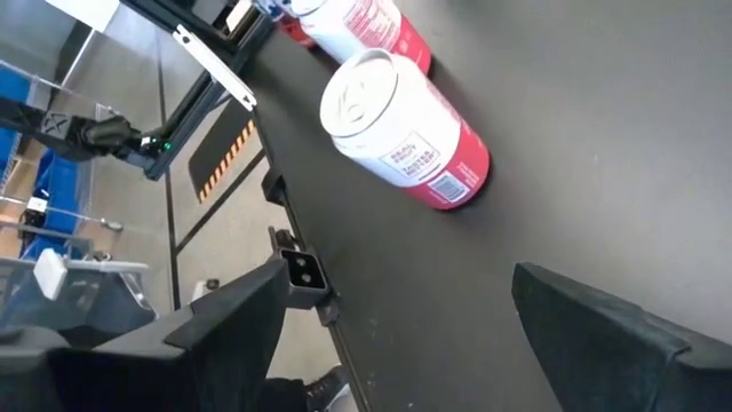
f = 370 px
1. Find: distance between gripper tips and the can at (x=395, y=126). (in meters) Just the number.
0.110
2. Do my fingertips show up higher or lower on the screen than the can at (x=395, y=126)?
lower
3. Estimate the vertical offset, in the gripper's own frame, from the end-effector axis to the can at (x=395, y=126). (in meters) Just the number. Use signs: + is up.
0.027
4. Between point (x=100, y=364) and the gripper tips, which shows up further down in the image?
point (x=100, y=364)
